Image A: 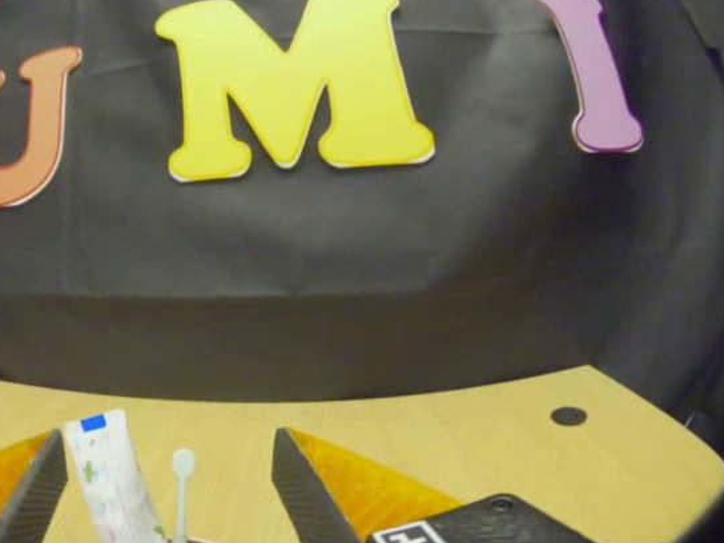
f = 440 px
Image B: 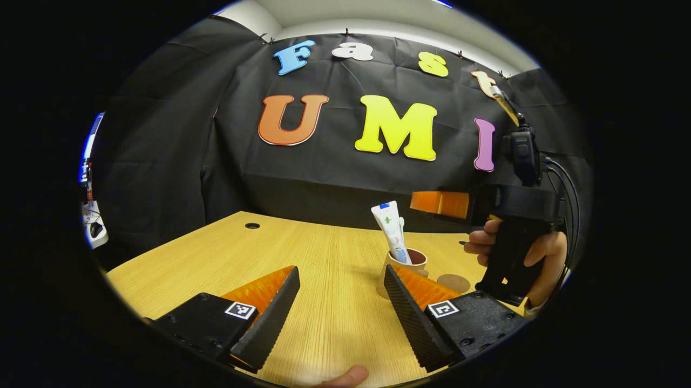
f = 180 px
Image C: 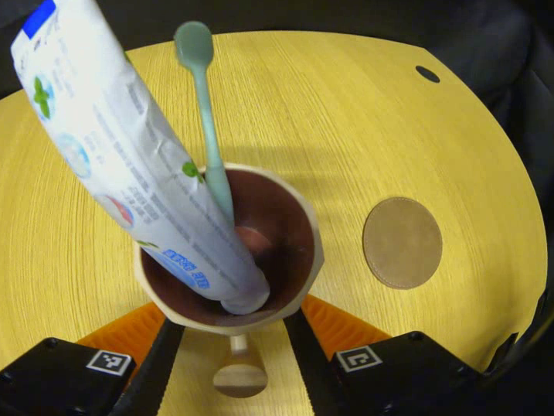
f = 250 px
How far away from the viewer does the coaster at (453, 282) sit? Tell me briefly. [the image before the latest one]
Looks like 271 mm.
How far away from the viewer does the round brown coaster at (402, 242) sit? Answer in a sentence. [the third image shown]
That's 199 mm.
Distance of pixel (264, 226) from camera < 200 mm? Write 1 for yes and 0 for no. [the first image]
0
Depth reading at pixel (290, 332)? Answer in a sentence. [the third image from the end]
It's roughly 506 mm from the lens.
